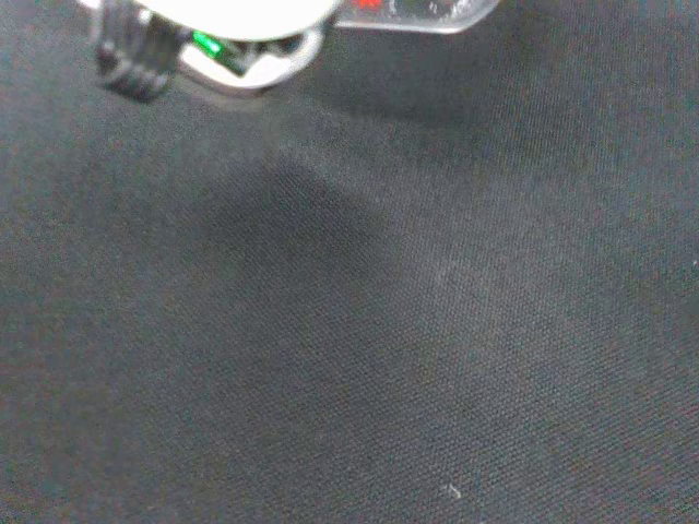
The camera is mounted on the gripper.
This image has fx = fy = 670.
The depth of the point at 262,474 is 4 inches.
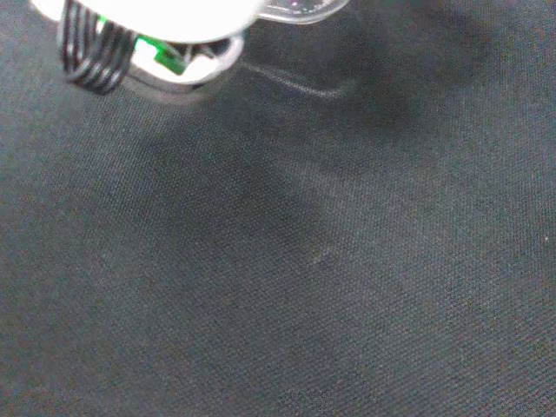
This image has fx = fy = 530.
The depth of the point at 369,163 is 5 inches.
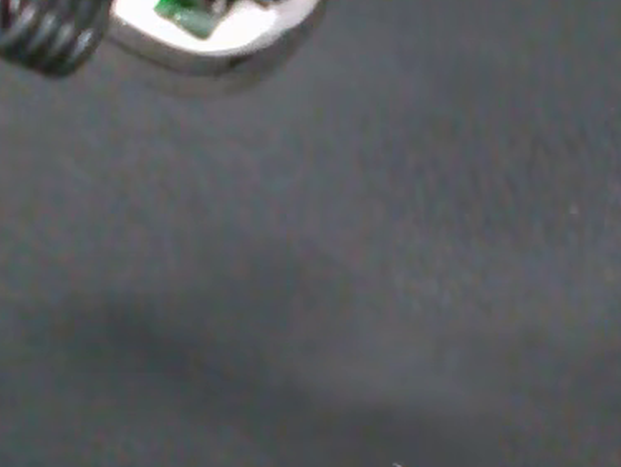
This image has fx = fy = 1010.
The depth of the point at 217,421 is 7 inches.
